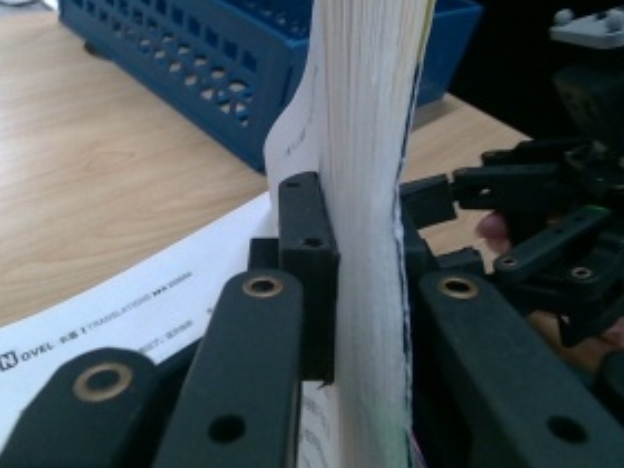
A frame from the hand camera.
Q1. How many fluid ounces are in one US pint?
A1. 16 fluid ounces

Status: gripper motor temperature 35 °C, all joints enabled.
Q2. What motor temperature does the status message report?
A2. 35 °C

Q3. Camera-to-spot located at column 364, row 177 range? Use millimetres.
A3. 78 mm

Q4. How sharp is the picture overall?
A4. The picture is rather soft and grainy, with little fine detail.

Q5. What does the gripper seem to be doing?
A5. Gripping a thick book

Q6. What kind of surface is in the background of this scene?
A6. A light wood-look tabletop

